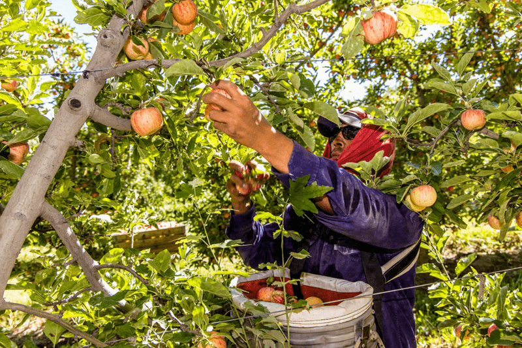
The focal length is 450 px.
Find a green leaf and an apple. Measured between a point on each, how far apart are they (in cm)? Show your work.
Green leaf: pixel (427, 14), depth ≈ 94.5 cm
Apple: pixel (379, 27), depth ≈ 102.5 cm
Offset across the image ≈ 8.0 cm
Depth offset = 102.5 - 94.5 = 8.0 cm
Straight-line distance = √(offset across the image² + depth offset²) = √(8.0² + 8.0²) = 11.3 cm
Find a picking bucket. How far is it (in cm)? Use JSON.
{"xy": [317, 320], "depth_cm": 102.7}
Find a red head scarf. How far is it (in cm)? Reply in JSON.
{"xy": [366, 146], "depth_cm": 139.5}
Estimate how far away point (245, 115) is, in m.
0.915
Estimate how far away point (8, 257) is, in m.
0.908
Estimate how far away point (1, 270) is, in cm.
90.2
